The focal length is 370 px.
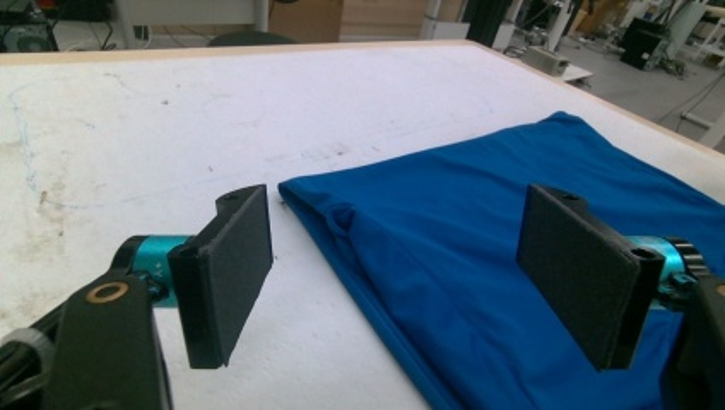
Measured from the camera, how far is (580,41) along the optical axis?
4117 millimetres

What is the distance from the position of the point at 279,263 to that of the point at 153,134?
0.15m

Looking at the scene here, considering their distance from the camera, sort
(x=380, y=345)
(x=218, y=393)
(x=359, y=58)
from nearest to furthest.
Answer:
(x=218, y=393), (x=380, y=345), (x=359, y=58)

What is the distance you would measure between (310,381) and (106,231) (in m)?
0.13

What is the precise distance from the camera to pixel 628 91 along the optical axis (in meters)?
3.02

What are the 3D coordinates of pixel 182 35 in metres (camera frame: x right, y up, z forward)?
(-0.822, 0.778, 1.693)

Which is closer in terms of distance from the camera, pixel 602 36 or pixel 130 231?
pixel 130 231

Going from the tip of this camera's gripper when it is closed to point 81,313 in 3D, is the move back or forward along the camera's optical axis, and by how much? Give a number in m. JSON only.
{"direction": "back", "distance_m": 0.055}

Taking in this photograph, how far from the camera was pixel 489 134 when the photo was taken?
0.35 meters

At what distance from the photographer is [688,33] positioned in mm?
3826

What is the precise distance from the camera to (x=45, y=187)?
201 millimetres

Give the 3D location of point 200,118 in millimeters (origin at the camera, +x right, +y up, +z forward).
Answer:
(-125, 67, 289)

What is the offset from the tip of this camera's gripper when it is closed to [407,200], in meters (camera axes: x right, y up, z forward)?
(0.021, 0.009, 0.139)

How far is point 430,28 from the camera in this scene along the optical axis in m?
2.08

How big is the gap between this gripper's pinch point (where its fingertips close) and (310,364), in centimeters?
8.0

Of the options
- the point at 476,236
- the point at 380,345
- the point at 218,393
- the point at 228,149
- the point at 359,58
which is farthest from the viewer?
the point at 359,58

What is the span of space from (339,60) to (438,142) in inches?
7.75

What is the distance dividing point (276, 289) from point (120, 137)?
167mm

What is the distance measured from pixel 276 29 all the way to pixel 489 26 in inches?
50.06

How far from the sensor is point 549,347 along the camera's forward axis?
0.592 feet

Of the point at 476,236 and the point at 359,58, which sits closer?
the point at 476,236

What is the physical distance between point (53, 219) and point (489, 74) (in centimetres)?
53.6

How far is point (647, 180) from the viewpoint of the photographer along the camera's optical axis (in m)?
0.33

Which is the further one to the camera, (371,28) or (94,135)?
(371,28)

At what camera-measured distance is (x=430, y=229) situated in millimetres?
231

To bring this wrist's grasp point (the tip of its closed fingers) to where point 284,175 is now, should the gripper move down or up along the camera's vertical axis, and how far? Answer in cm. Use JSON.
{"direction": "up", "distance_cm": 2.6}

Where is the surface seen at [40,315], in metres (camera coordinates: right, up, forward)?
(-0.129, -0.045, 0.148)
